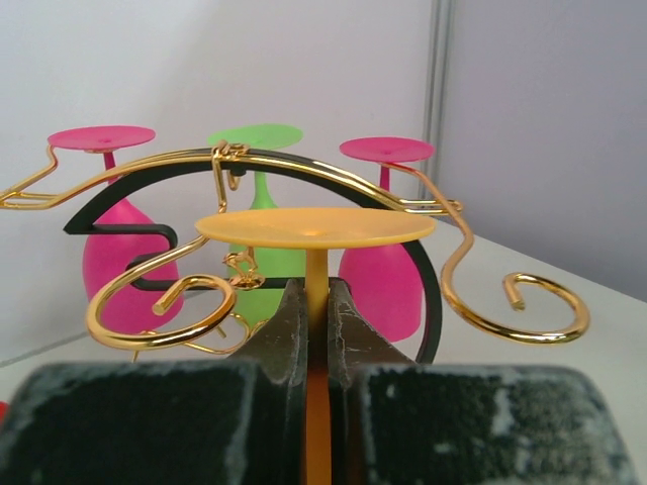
Question: Give the 3D distance separating the spot at pixel (283, 348) and the spot at pixel (460, 141).
Answer: Somewhere around 30.4 inches.

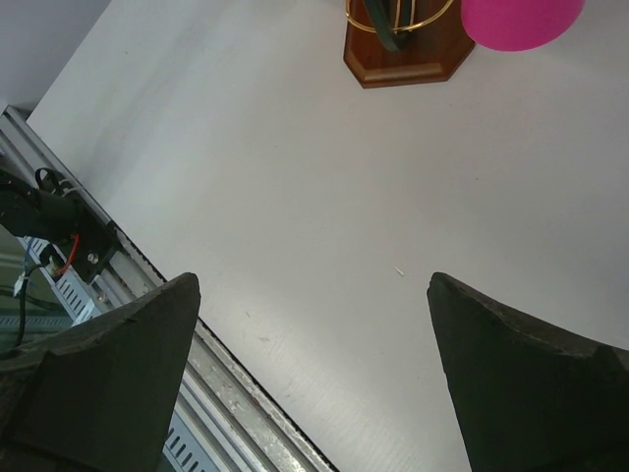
Question: Give the 3D distance separating the spot at pixel (584, 68) and the spot at pixel (401, 54).
Answer: Somewhere around 6.7 inches.

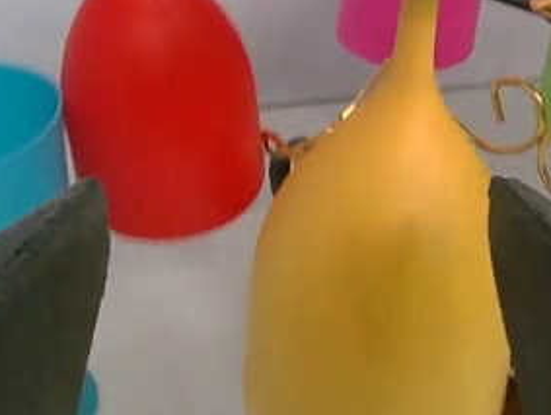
Question: Give the 3D distance separating the spot at pixel (209, 193) and the spot at pixel (402, 156).
Answer: Somewhere around 5.4 inches.

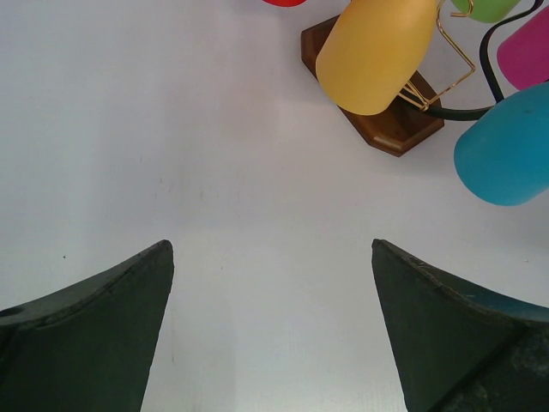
Question: Give the 3D distance separating the spot at pixel (436, 382) and the spot at pixel (497, 41).
Answer: Somewhere around 24.5 inches.

